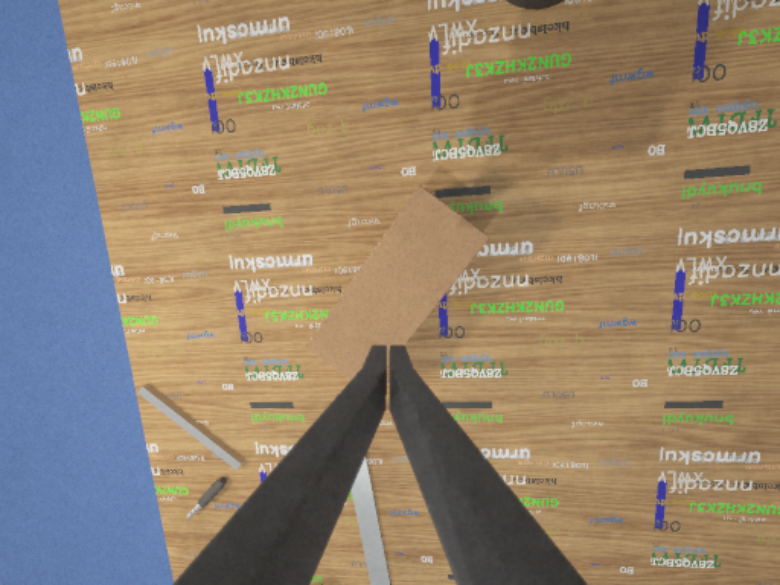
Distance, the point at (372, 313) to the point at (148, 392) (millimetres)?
287 millimeters
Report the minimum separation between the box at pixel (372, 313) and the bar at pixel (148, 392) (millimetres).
185 millimeters
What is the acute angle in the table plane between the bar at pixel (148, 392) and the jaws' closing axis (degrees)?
38°
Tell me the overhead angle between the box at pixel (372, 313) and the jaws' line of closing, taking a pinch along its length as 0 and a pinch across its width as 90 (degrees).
54°
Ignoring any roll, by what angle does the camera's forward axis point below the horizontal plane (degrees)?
79°
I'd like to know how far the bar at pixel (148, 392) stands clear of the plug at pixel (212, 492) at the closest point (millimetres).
23 millimeters
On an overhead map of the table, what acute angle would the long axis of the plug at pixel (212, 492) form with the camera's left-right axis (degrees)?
48°
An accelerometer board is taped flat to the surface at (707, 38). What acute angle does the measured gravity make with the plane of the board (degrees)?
90°
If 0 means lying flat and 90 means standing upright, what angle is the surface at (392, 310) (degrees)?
0°
